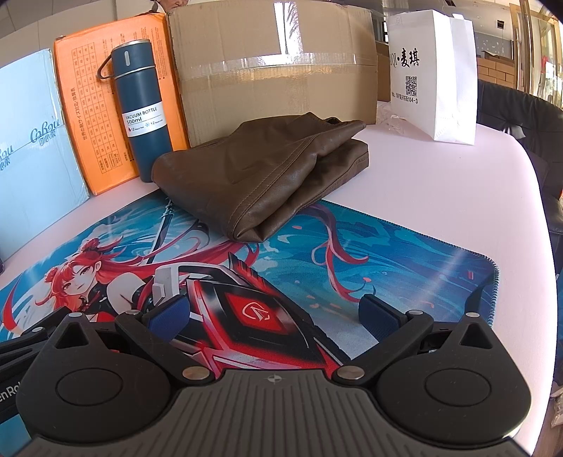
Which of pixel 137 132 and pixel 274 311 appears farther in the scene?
pixel 137 132

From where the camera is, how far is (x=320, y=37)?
1.262ft

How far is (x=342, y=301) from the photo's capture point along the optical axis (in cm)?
15.7

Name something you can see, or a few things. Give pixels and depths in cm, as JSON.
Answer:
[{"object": "brown garment", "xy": [267, 169], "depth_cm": 22.4}, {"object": "pale bench", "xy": [440, 197], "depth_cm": 24.5}, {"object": "taped cardboard box", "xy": [274, 67], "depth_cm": 39.4}, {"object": "white paper bag", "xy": [433, 74], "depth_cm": 33.8}, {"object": "printed mat", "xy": [369, 246], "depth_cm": 19.6}]

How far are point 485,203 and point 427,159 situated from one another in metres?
0.134

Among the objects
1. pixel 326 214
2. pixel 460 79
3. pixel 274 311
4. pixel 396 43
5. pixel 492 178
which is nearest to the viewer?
pixel 274 311

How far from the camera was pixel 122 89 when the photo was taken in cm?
28.6

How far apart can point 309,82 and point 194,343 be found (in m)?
0.468

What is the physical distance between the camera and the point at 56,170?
29.3 cm

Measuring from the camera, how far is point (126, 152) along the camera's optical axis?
1.229 ft

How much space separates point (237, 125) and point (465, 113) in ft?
1.419

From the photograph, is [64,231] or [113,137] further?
[113,137]

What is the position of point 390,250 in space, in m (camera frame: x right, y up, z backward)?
(0.092, -0.012, -0.189)

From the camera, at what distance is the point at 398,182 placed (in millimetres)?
280

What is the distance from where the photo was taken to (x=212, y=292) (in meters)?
0.176

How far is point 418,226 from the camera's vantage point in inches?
8.19

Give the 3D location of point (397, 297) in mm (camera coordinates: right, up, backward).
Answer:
(80, -40, -153)

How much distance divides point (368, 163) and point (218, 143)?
0.205 m
